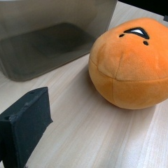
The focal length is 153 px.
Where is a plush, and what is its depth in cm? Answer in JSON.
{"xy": [140, 63], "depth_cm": 14.6}
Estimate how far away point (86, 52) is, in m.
0.28
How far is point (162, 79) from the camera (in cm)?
15.0
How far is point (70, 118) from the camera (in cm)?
19.4
